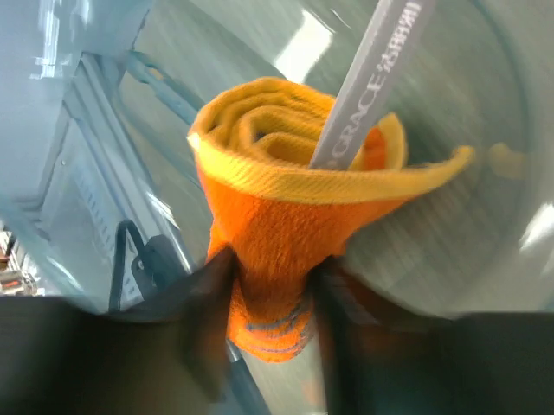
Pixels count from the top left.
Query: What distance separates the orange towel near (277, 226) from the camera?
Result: about 9.2 centimetres
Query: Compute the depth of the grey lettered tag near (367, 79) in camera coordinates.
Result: about 8.1 centimetres
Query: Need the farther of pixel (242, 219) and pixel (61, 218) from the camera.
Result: pixel (61, 218)
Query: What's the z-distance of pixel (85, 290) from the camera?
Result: about 44.8 centimetres
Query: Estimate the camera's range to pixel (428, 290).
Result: about 16.4 centimetres
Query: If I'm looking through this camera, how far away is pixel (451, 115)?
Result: about 14.5 centimetres
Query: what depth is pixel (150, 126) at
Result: about 29.5 centimetres
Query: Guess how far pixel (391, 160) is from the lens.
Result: about 11.4 centimetres
